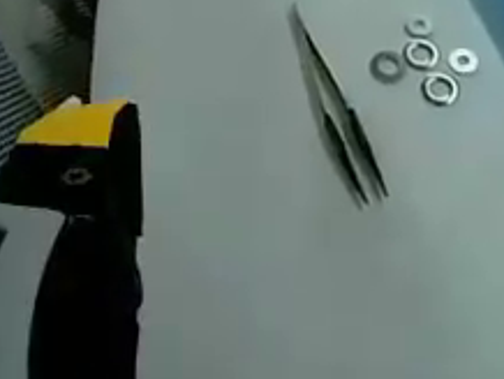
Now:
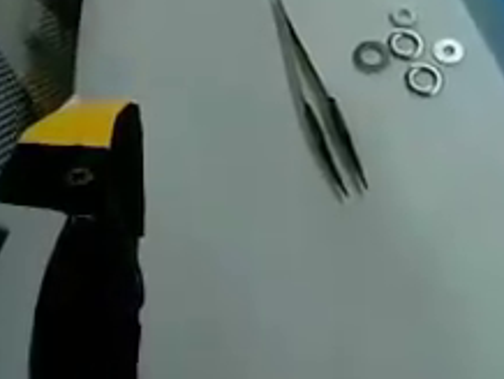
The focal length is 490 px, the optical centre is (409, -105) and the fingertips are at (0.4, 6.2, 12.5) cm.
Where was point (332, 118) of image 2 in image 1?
[353, 129]
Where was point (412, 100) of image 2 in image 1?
[428, 109]
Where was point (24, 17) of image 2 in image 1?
[36, 27]
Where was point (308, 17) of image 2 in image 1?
[325, 28]
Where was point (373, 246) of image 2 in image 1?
[384, 251]
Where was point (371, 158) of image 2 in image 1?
[389, 167]
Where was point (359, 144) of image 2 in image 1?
[379, 154]
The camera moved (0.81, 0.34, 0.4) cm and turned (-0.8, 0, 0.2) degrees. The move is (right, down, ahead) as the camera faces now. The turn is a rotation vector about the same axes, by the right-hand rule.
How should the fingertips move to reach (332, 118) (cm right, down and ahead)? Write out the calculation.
Same point in image 1: (353, 129)
Lens distortion: too large to triangulate
Depth by eye ~ 21.2 cm
Right of the camera ~ -3.6 cm
Down from the camera ~ 10.5 cm
Offset = (right, down, depth) - fingertips = (-3.6, 10.5, 21.2) - (0.4, 6.2, 12.5) = (-4.0, 4.3, 8.7) cm
Between the fingers? no
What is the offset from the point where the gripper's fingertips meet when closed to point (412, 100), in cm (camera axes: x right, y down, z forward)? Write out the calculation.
Same point in image 1: (428, 109)
Lens distortion: large, but it has little effect on this depth
With the camera's turn undone = (428, 109) rotated by (0.8, 0, -0.2) degrees = (429, 101)
Shift in x = 429 - 412 = 17 px
Pixels from centre = 429 - 409 = 20 px
Depth = (focal length * move right - pixels from centre * move ahead) / shift = (490 * 0.81 - 20 * 0.4) / 17 = (396.9 - 8) / 17 = 388.9 / 17 = 22.9 cm
Right of the camera ~ 0.2 cm
Down from the camera ~ 10.2 cm
Offset = (right, down, depth) - fingertips = (0.2, 10.2, 22.9) - (0.4, 6.2, 12.5) = (-0.2, 4.0, 10.4) cm
Between the fingers? no
